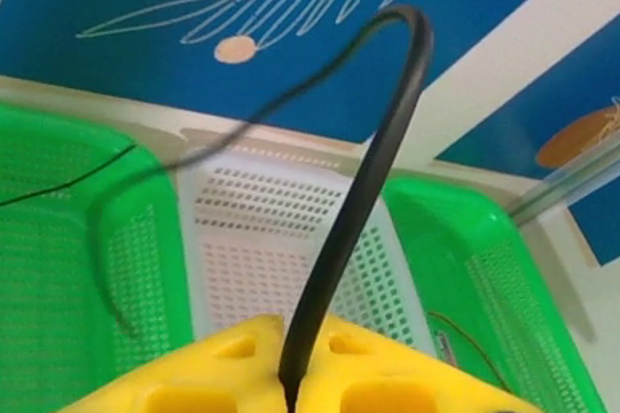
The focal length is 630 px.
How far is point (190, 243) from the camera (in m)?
0.532
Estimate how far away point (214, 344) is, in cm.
8.1
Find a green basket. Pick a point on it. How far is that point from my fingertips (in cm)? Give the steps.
Where the fingertips would meet: pixel (294, 350), depth: about 9.4 cm
Green basket: pixel (481, 285), depth: about 87.6 cm
Forward = object depth - fingertip depth = 87.6 - 9.4 = 78.2 cm
Right of the fingertips: about 27.3 cm
Down from the fingertips: about 20.2 cm
Distance = sqrt(forward^2 + right^2 + down^2) = sqrt(78.2^2 + 27.3^2 + 20.2^2) = 85.3 cm
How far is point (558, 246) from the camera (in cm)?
94.7
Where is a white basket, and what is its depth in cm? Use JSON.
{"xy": [259, 212], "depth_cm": 68.3}
